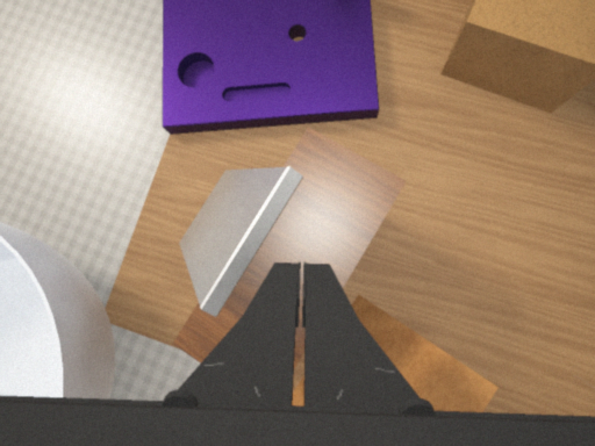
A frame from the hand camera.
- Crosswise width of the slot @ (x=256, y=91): 0.3 inches
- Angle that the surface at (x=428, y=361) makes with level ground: 62 degrees
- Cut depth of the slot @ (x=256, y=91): 0.2 inches
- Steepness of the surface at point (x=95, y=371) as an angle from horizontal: 82 degrees
